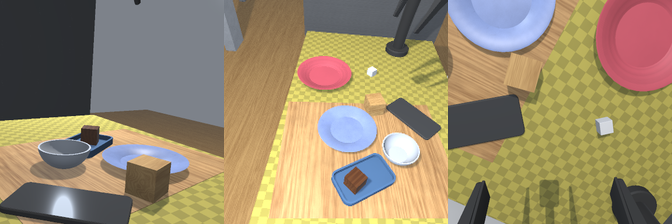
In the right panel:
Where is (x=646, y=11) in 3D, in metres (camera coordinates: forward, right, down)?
(0.350, 0.142, -0.166)

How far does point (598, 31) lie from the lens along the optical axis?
0.328 metres

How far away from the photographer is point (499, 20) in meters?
0.313

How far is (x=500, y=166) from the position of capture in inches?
15.00

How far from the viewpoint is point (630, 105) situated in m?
0.394

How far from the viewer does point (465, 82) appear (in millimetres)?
331

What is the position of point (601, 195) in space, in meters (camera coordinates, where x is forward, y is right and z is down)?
(0.437, 0.086, 0.175)

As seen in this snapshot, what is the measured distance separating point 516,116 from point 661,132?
0.285 metres

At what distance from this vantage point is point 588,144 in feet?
1.313

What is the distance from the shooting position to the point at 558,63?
0.350m

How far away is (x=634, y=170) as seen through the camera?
0.433 metres

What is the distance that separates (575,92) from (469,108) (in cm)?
18.2

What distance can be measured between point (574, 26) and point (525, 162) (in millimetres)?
255

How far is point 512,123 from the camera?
0.354 metres

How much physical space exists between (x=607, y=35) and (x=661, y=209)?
1.285 ft

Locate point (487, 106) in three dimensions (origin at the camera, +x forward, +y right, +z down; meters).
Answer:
(0.339, -0.122, -0.009)
